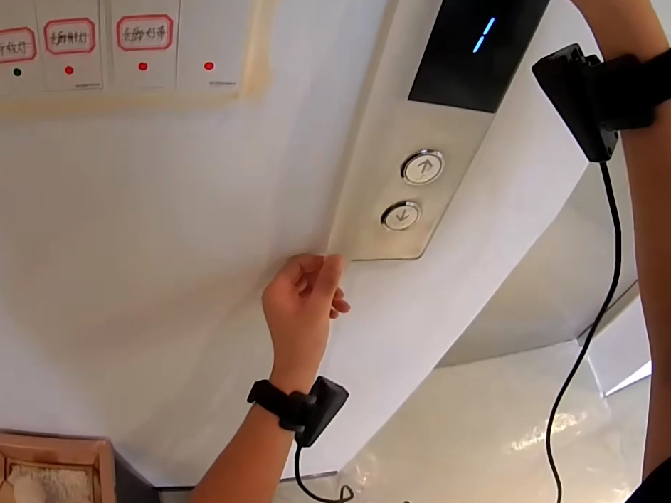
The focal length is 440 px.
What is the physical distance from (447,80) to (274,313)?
23.6 centimetres

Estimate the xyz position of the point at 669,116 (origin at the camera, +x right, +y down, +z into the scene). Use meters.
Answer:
(0.156, -0.062, 0.153)

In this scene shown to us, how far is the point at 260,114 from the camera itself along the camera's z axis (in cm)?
27.6

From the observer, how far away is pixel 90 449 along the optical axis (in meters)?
0.70

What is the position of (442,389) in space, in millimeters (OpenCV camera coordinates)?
(420, 555, 1649)

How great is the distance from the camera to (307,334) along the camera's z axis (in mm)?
369

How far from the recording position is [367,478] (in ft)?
4.67

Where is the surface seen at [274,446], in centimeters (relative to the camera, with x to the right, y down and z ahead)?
(-5.5, 17.1, 35.4)

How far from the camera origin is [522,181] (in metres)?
0.38

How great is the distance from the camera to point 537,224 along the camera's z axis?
0.44 meters

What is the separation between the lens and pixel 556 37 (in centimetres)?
22.5

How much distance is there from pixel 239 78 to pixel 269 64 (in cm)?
2.1

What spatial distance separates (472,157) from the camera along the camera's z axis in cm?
33.9

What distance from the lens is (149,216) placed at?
0.33 m

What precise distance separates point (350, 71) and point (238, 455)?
0.32 meters
